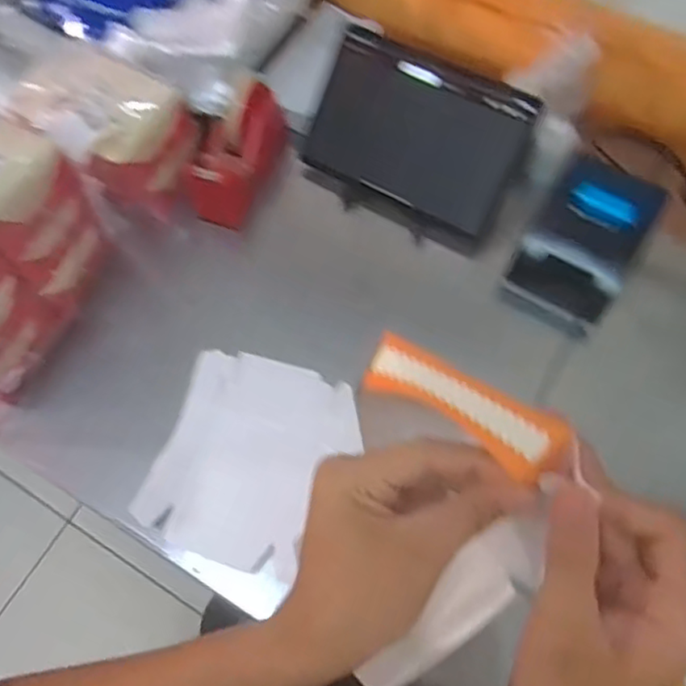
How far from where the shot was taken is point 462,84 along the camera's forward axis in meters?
0.687

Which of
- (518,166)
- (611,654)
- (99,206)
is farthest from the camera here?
(99,206)

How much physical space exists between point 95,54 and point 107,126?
0.461ft

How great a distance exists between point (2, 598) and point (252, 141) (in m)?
1.371

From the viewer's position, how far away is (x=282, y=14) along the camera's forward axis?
29.86 inches

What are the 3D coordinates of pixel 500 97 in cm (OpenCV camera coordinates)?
(16.5, -25.8, 67.1)

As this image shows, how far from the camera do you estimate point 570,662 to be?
10.43 inches

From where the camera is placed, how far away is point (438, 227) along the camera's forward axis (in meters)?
0.732

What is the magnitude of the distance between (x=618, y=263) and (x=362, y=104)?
0.329m

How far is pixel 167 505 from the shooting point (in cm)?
62.8

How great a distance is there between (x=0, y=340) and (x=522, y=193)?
56.4cm

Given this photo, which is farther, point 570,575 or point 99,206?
point 99,206

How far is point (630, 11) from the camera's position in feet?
2.301

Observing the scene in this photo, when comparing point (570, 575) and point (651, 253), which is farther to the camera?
point (651, 253)

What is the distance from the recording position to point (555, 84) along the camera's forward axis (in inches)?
28.14

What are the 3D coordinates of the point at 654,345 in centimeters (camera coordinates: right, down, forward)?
(38.5, 0.3, 79.0)

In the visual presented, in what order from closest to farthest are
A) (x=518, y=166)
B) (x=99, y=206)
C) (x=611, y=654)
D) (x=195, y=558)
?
(x=611, y=654)
(x=195, y=558)
(x=518, y=166)
(x=99, y=206)

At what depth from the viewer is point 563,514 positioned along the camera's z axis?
0.921ft

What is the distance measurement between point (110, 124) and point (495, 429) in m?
0.557

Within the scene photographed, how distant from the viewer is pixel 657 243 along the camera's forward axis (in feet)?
2.557

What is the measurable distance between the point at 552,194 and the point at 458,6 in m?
0.284

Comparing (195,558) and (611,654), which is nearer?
(611,654)

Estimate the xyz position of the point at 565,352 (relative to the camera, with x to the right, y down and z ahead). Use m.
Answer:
(0.234, 0.010, 0.673)
